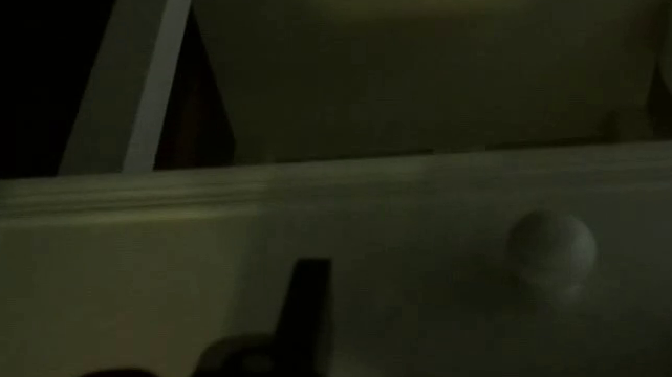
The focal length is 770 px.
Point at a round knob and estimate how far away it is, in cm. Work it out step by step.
Position in the image: (549, 244)
Edges: (538, 290), (563, 214)
Span in the image = sqrt((563 - 538)**2 + (290 - 214)**2) = 80 px
Real span ~ 1.9 cm
Depth = focal length * real span / span in the image = 770 * 1.9 / 80 = 18.3 cm
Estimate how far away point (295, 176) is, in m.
0.204
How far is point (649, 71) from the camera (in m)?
0.591
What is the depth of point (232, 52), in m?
0.564
